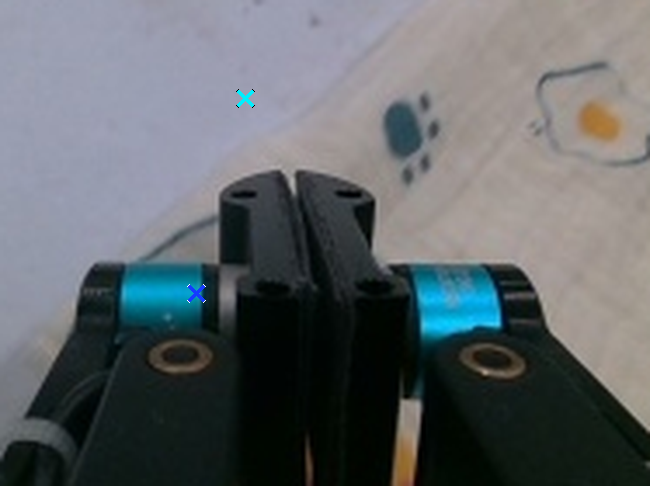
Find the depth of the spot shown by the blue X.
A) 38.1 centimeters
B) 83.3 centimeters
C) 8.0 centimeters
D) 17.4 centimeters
C) 8.0 centimeters
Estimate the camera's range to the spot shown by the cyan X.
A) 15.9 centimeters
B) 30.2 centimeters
A) 15.9 centimeters
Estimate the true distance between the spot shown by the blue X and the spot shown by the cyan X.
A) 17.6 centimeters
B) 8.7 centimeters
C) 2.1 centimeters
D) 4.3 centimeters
B) 8.7 centimeters
